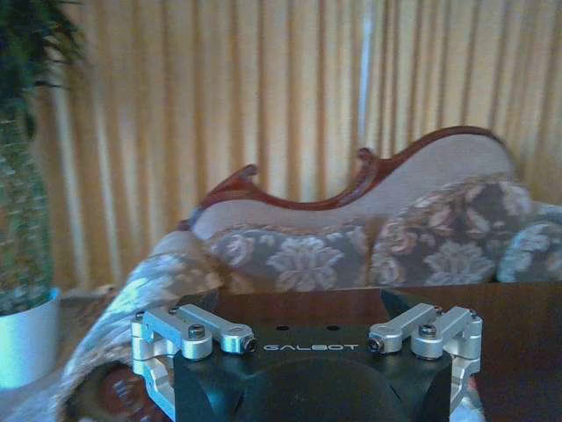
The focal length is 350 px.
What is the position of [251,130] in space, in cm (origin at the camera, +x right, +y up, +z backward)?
(-18.9, 50.9, -208.0)

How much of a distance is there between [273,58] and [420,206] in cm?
119.7

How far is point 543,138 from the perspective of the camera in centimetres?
233.9

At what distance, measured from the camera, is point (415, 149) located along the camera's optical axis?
170.0 cm

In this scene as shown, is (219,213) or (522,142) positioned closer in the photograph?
(219,213)

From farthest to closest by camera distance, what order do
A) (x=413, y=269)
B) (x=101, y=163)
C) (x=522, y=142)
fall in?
(x=522, y=142)
(x=101, y=163)
(x=413, y=269)

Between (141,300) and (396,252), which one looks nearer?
(141,300)

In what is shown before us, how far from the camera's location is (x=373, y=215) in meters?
1.656

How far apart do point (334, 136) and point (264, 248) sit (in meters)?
1.028

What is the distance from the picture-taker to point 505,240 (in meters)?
1.464

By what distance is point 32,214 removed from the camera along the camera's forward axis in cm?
147.7

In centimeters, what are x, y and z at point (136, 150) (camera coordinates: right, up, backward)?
(-86.9, 38.2, -204.1)

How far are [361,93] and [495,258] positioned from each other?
119.5 cm

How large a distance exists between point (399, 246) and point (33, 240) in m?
1.590

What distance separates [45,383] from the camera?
1.477 meters

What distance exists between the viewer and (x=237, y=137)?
2080 mm

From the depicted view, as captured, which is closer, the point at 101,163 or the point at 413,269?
the point at 413,269

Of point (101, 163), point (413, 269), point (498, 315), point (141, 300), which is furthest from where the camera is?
point (101, 163)

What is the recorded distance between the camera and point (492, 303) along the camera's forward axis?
0.472 meters

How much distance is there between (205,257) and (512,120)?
2228 millimetres

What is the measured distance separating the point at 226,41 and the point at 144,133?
0.710 m

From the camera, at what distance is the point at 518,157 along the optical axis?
233.6 centimetres

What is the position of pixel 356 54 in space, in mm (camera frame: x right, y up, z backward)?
(433, 956, -2042)
